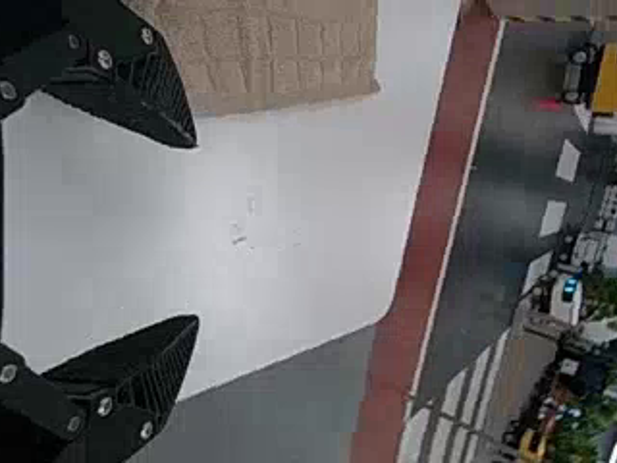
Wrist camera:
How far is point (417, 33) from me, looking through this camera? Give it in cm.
47.9 centimetres
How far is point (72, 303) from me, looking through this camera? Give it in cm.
26.8 centimetres
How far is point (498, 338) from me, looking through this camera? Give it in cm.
534.4 centimetres
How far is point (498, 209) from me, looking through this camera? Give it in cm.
385.4 centimetres
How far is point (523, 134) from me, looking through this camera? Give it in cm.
386.1 centimetres
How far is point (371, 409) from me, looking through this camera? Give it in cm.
298.5 centimetres
